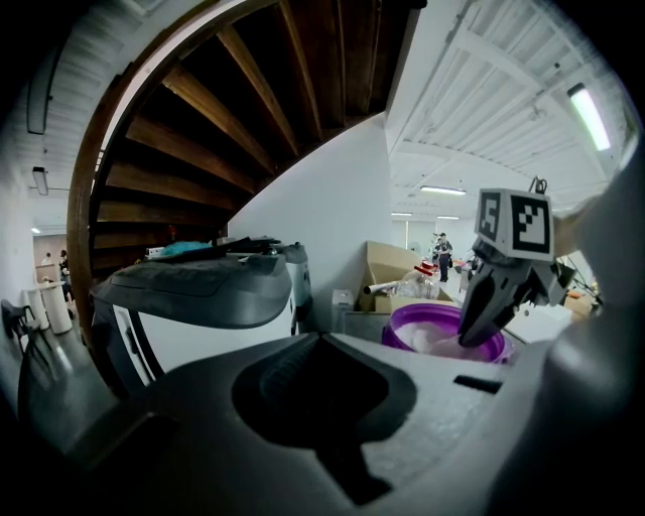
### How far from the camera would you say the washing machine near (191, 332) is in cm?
19.7 cm

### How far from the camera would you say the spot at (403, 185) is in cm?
328.1 cm

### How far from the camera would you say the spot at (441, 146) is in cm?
162.1 cm

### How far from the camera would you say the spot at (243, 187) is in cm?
116.9 cm

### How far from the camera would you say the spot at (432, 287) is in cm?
71.8 cm

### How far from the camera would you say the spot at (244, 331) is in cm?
24.0 cm

